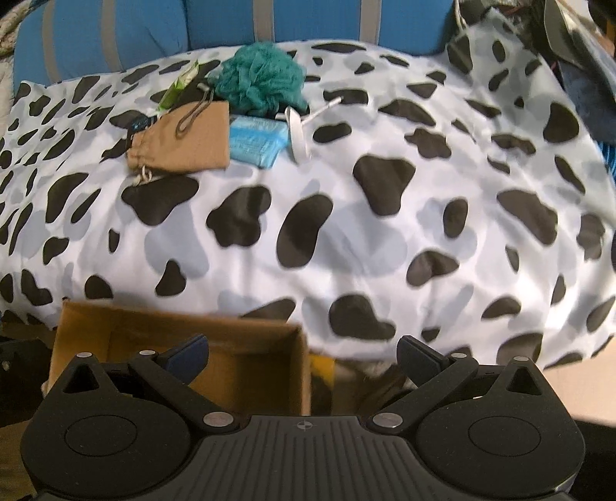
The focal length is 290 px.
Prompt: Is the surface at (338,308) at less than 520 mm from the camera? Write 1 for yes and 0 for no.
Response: 1

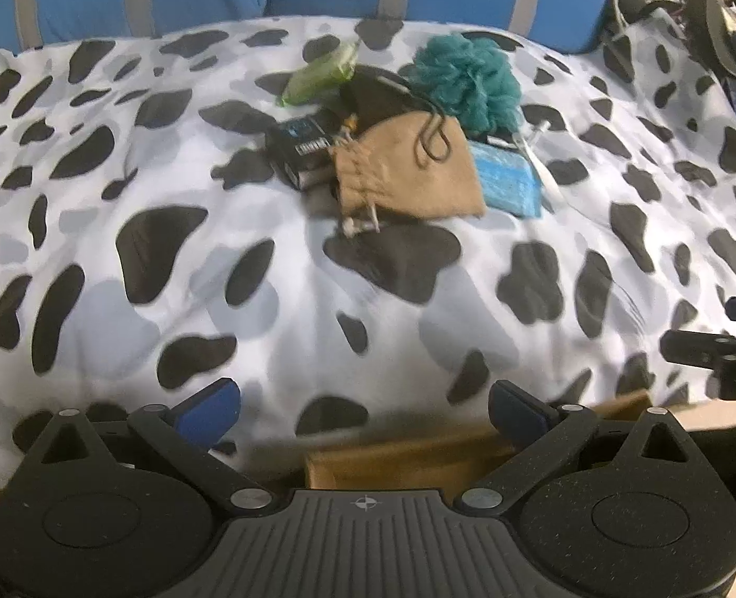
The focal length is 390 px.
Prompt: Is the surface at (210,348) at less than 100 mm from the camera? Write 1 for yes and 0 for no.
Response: 0

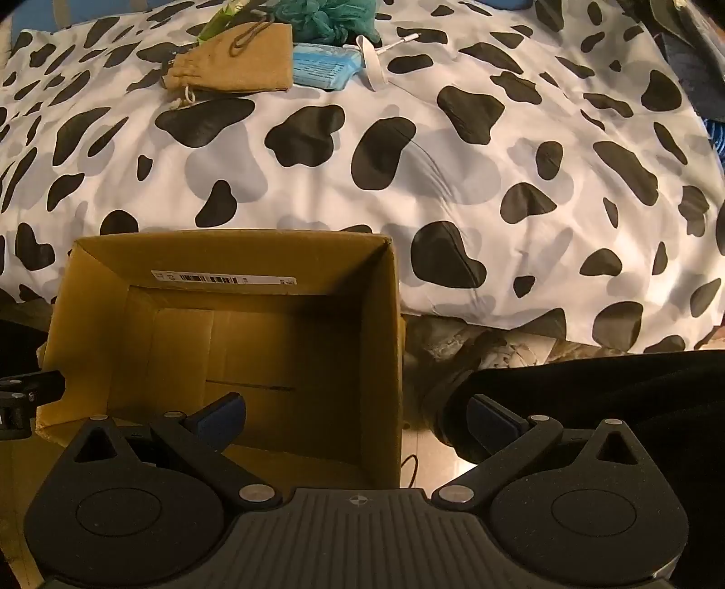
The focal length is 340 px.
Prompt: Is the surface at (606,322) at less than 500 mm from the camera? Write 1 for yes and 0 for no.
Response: 1

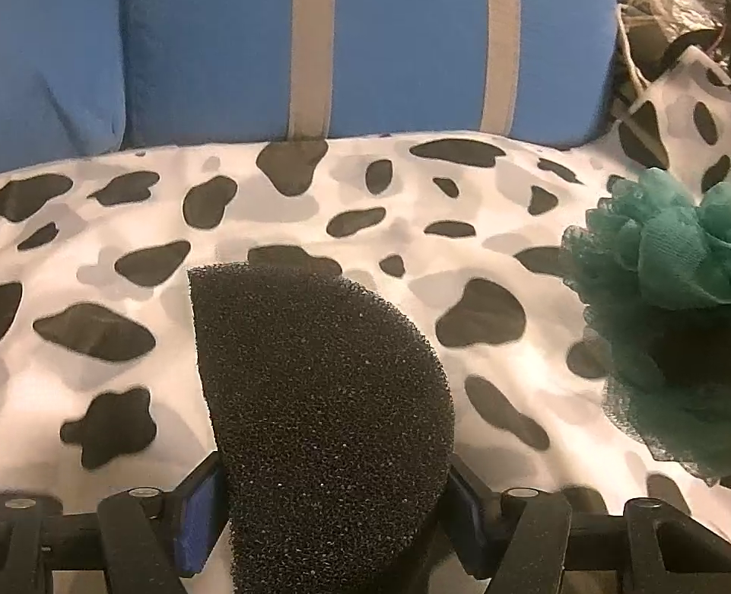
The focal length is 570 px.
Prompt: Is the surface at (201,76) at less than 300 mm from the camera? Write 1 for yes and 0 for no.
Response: 0

